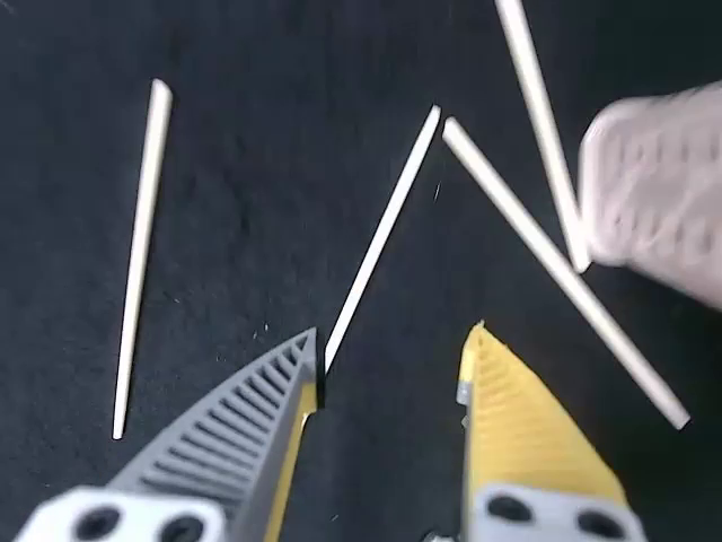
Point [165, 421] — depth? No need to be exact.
approx. 29 centimeters
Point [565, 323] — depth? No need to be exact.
approx. 25 centimeters
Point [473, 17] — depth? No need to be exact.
approx. 23 centimeters
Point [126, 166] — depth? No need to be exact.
approx. 26 centimeters
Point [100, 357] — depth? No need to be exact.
approx. 28 centimeters
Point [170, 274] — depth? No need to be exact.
approx. 27 centimeters
